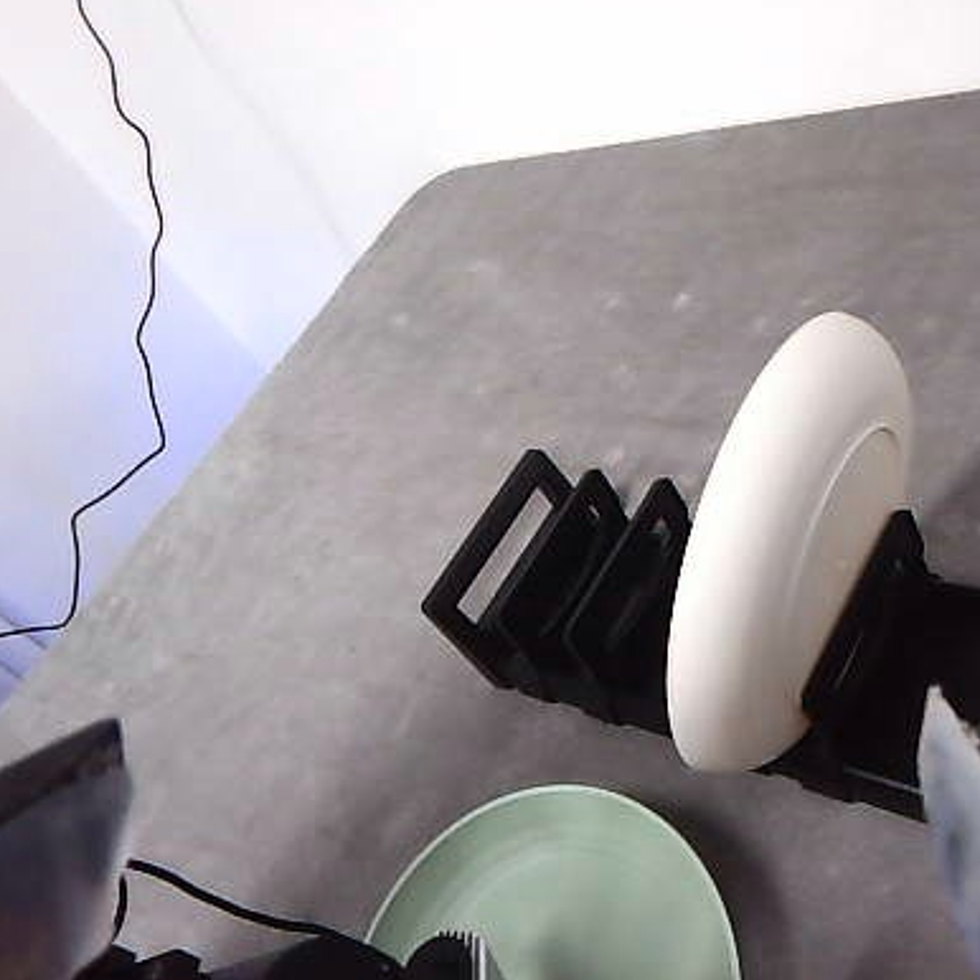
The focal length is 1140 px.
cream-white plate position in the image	(790, 536)
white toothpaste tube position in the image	Not in frame
